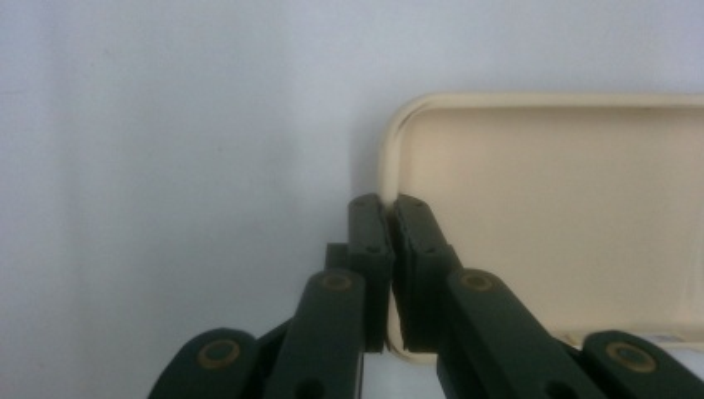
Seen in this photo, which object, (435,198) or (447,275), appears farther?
(435,198)

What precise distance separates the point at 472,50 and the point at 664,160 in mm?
67

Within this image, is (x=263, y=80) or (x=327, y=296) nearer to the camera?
(x=327, y=296)

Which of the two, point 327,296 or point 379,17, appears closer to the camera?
point 327,296

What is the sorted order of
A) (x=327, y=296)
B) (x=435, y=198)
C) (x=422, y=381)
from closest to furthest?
(x=327, y=296) → (x=435, y=198) → (x=422, y=381)

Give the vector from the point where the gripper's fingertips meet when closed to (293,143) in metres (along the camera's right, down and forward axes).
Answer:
(-0.028, -0.025, 0.007)

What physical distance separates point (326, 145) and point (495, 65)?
6.4cm

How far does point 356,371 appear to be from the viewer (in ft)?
0.165

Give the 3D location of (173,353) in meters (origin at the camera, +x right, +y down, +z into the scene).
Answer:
(-0.060, 0.052, 0.120)

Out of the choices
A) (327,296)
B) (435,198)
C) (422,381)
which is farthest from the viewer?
(422,381)

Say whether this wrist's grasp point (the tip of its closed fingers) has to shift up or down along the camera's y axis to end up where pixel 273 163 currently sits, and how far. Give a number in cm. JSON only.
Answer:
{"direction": "up", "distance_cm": 1.8}

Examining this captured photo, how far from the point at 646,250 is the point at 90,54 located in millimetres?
186

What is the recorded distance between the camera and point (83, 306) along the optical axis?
118 mm

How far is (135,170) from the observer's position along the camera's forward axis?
11.7cm

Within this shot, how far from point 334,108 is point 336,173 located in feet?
0.070

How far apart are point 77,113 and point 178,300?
2.70 inches

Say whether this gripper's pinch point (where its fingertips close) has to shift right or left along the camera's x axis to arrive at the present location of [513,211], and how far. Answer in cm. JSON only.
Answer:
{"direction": "right", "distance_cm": 3.8}

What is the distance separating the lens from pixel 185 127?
0.386ft

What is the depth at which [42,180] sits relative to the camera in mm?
116

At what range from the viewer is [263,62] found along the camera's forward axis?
11.8 cm

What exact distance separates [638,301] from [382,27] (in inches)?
4.74

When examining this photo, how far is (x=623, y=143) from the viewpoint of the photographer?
10.4cm

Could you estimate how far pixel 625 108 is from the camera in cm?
10.2

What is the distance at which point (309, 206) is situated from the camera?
4.74 inches

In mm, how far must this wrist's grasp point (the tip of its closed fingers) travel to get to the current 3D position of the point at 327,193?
20

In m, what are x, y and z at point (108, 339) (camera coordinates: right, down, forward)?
(-0.081, 0.047, 0.119)

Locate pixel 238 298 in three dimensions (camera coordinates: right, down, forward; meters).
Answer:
(-0.038, 0.033, 0.121)
